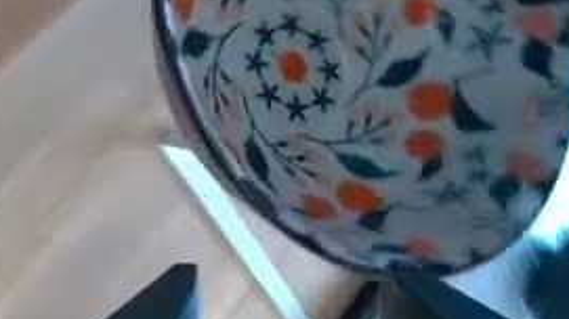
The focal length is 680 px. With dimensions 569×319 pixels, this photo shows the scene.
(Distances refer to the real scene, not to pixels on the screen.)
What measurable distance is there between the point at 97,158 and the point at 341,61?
0.207 metres

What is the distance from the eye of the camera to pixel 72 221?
0.359 m

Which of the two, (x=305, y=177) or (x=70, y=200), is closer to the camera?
(x=305, y=177)

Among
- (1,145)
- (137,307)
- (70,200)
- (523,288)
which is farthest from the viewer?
(523,288)

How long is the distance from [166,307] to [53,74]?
0.921 ft

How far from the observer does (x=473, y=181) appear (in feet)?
0.600

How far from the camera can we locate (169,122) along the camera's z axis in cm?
39.5

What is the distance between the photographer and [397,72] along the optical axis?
0.198 metres

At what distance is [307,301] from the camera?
510mm

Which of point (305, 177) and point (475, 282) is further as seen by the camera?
point (475, 282)

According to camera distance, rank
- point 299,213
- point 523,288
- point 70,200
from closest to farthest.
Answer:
point 299,213, point 70,200, point 523,288

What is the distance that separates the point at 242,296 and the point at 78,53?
0.202m

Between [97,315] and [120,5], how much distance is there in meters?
0.174

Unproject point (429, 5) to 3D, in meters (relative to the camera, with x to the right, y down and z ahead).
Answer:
(0.041, -0.044, 0.199)

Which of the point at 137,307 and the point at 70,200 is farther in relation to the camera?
the point at 70,200

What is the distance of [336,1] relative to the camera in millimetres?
197

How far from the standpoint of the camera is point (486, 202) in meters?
0.178

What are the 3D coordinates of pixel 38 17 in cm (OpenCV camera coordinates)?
(-12.1, -7.0, 32.9)

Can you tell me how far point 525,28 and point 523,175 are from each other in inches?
1.67

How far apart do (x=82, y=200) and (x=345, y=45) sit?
0.215 meters

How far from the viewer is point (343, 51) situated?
19.7 centimetres

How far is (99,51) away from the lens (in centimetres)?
35.6

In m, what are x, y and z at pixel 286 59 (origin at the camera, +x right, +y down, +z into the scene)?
(0.000, -0.028, 0.191)
